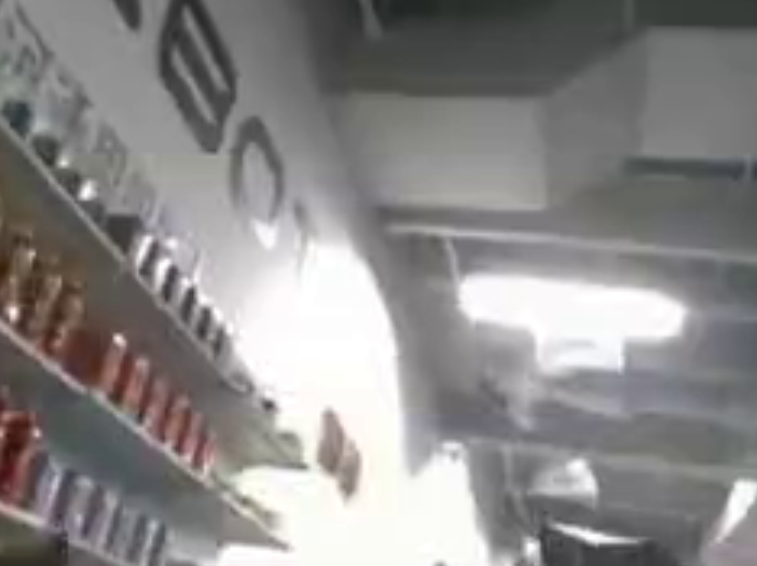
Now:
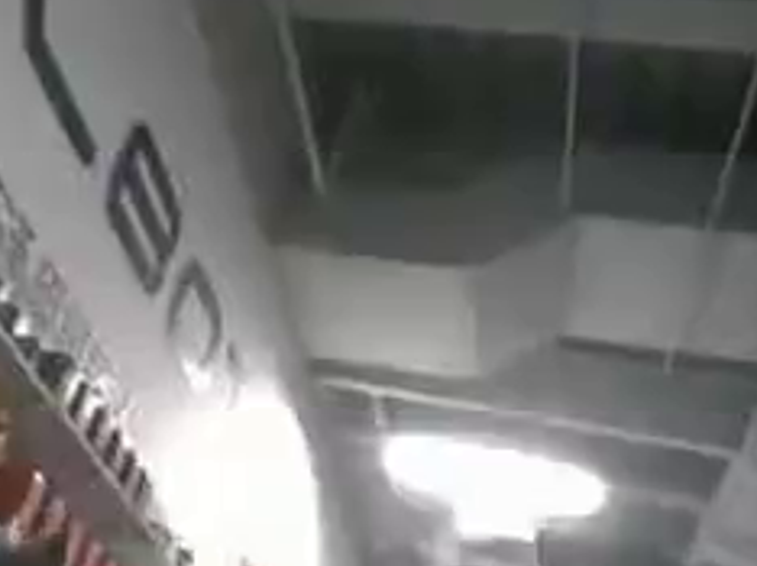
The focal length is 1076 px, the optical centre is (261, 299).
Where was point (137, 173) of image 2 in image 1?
[185, 29]
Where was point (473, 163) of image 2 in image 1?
out of view
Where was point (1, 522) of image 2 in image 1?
[87, 384]
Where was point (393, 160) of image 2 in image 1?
out of view
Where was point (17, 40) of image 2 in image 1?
out of view
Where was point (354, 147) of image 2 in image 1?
out of view
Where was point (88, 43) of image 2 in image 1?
out of view
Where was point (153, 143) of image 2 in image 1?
out of view
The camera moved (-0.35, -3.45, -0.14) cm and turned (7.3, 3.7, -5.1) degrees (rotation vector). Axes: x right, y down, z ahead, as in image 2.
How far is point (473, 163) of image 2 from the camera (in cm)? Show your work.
Same point in image 1: out of view, so can't triangulate
Depth ≈ 432.2 cm
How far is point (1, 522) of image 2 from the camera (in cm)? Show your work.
Same point in image 1: (87, 384)
Lens distortion: small
With the camera's turn undone = (87, 384) rotated by (-7.3, -3.7, 5.1) degrees = (-2, 506)
Disparity in y = 506 − 522 = -16 px
Pixels from centre = 506 − 299 = 207 px
Depth = (focal length × move down − pixels from centre × move ahead) ÷ disparity = (1076 × (-3.45) − 207 × (-0.14)) ÷ (-16) = (-3712.2 − (-28.98)) ÷ (-16) = -3683.22 ÷ (-16) = 230.2 cm
